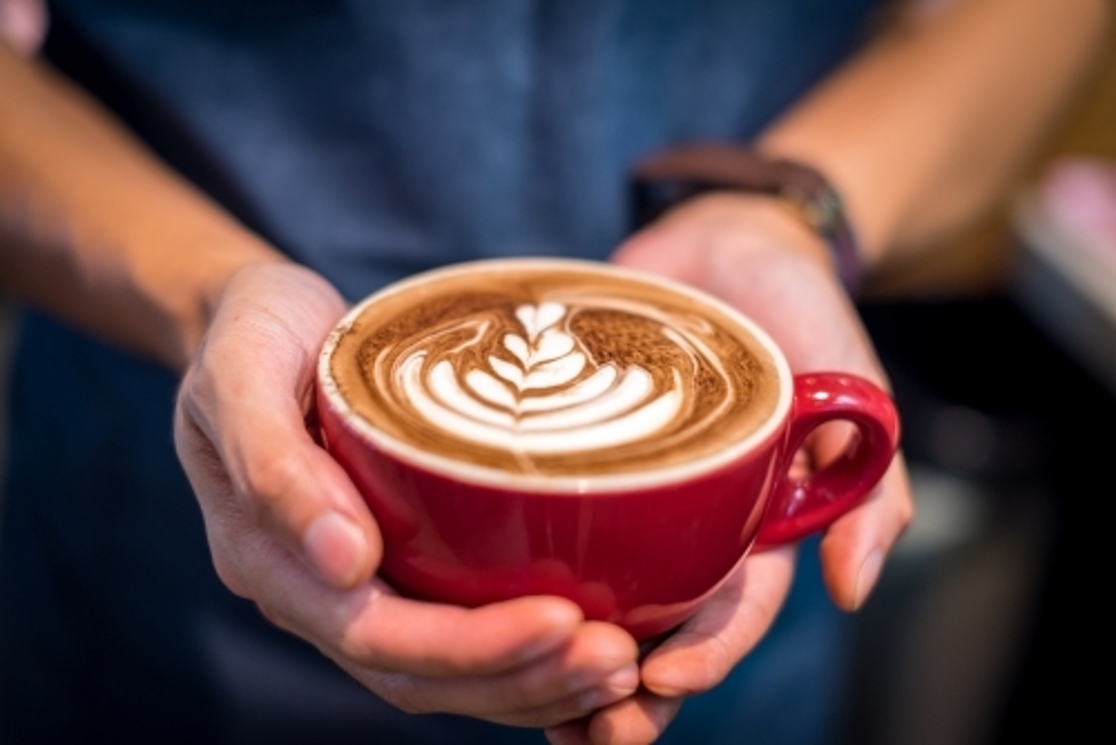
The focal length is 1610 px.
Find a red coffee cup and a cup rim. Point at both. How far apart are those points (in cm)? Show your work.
Red coffee cup: at (608, 514), depth ~ 35.7 cm
Cup rim: at (550, 480), depth ~ 35.4 cm
Offset in the image plane ~ 1.5 cm
Depth offset = 35.7 - 35.4 = 0.3 cm
Straight-line distance = sqrt(offset in the image plane**2 + depth offset**2) = sqrt(1.5**2 + 0.3**2) = 1.5 cm
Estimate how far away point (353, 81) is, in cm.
50.9
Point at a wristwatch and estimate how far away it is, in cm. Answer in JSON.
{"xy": [746, 179], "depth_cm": 54.5}
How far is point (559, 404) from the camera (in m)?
0.393
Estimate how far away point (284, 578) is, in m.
0.379
